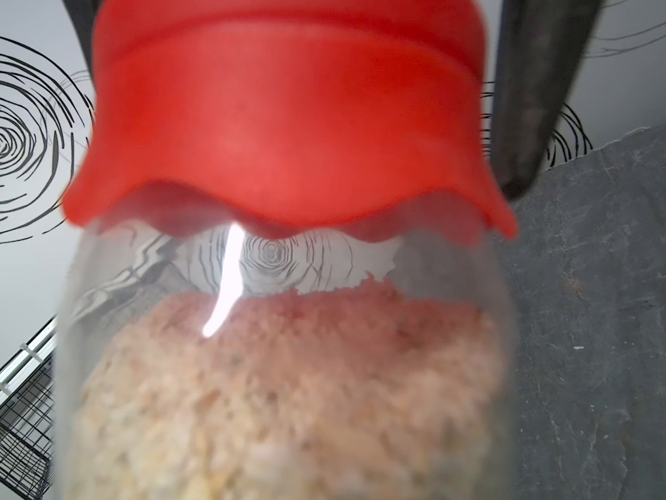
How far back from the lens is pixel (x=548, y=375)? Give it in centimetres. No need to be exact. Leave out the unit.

42

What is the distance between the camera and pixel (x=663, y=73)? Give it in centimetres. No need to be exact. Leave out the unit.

58

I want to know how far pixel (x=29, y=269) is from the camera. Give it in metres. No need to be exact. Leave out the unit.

0.45

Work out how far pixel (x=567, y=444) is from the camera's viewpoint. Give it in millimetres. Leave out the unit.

363

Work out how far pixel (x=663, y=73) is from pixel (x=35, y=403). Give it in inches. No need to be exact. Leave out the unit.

37

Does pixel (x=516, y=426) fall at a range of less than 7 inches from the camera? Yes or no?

no

